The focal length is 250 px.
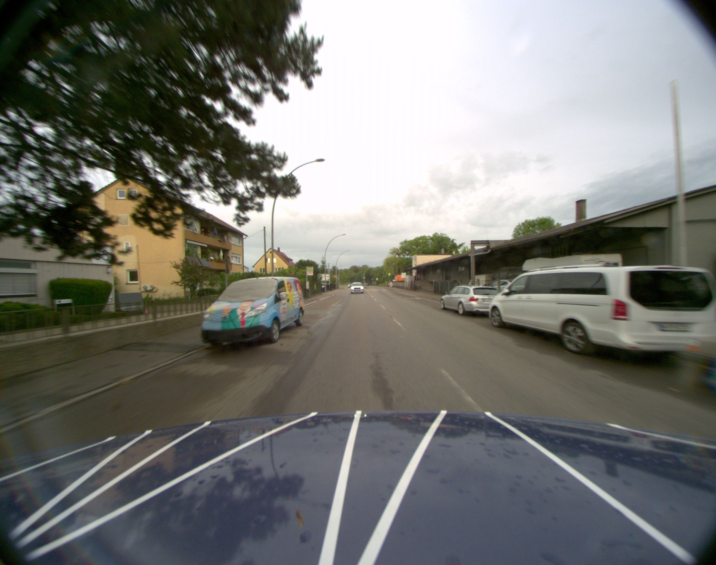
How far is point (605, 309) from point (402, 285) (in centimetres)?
5021

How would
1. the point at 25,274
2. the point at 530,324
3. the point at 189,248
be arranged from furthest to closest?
the point at 189,248 → the point at 25,274 → the point at 530,324

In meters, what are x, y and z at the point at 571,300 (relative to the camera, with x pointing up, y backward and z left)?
(-0.32, -5.42, -4.58)

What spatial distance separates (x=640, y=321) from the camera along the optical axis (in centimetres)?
434

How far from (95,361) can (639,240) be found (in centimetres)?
2296

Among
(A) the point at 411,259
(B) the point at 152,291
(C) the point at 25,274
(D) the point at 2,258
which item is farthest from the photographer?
(A) the point at 411,259

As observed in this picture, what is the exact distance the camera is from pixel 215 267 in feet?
98.6

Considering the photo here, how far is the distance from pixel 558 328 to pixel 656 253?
13.1 meters

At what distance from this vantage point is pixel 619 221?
40.9 feet

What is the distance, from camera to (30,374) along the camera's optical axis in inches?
179

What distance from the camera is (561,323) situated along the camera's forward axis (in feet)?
18.8

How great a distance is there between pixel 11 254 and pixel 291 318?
15513 mm

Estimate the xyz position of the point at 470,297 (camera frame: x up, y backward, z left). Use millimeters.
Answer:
(-537, -11089, -4903)

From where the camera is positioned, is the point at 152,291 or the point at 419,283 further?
the point at 419,283

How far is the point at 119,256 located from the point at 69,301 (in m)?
10.7

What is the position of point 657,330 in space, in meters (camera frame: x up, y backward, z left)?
(-0.78, -4.32, -5.11)

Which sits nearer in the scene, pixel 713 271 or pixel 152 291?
pixel 713 271

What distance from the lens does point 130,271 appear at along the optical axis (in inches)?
970

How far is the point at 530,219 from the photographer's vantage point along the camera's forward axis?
4422cm

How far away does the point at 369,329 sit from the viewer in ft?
29.4

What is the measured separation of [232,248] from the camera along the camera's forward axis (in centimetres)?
3475

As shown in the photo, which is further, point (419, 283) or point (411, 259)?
point (411, 259)

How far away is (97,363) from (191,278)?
1935 cm
